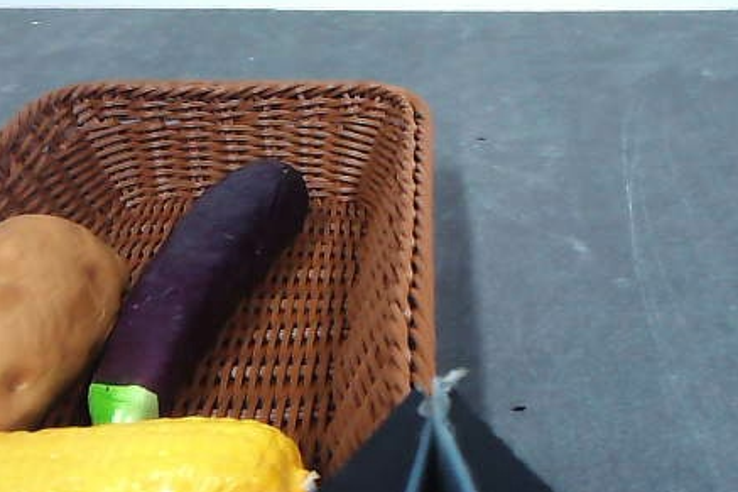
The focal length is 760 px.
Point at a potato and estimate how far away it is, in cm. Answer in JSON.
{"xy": [7, 320], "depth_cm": 23.2}
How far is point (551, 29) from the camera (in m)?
0.68
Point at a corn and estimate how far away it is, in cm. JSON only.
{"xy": [168, 481], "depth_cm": 19.9}
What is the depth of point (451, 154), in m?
0.47
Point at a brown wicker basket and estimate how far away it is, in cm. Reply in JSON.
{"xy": [325, 349], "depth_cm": 31.1}
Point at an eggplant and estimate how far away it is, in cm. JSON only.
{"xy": [220, 251], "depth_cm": 30.7}
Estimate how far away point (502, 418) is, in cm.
28.8
